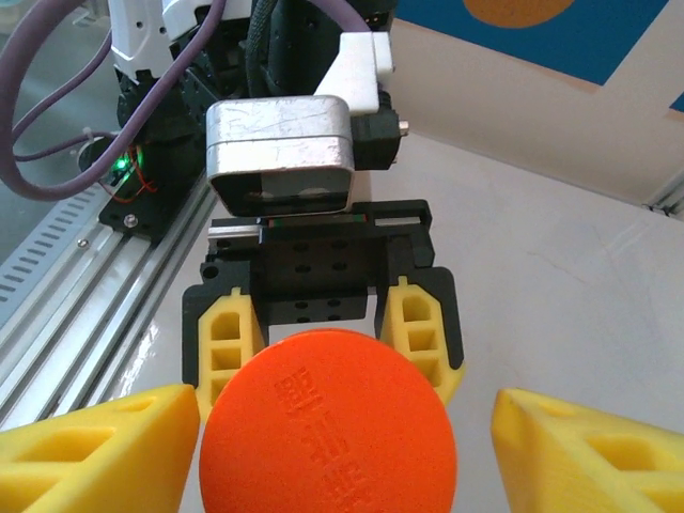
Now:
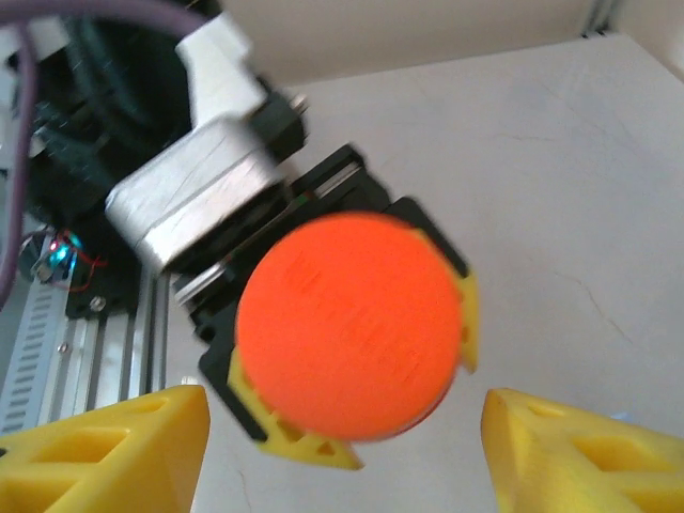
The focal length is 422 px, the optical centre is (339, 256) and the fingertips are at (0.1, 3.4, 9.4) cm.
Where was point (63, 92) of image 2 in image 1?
[226, 51]
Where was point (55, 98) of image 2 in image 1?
[215, 53]
